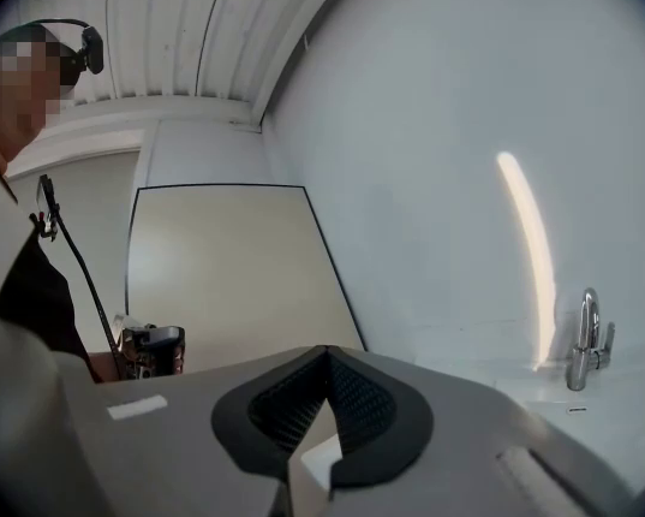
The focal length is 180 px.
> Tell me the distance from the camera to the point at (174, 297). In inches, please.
22.0 inches
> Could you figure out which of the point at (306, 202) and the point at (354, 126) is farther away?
the point at (306, 202)
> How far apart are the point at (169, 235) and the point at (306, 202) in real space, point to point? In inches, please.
28.5 inches
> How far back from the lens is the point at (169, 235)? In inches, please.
24.8 inches
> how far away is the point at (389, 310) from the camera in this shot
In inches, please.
27.2 inches
